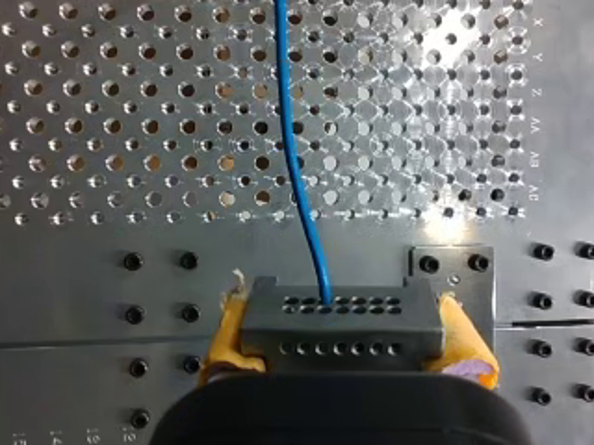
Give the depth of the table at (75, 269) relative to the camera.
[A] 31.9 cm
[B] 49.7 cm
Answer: A
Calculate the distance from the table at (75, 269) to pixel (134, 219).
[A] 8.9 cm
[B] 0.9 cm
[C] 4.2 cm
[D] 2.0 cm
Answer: C
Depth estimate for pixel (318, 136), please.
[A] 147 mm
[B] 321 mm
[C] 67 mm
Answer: B
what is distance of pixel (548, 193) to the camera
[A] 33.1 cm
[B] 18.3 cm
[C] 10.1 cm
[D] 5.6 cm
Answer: A
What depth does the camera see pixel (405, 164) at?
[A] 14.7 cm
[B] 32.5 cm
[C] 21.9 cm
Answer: B
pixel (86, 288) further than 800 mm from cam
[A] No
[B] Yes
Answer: A
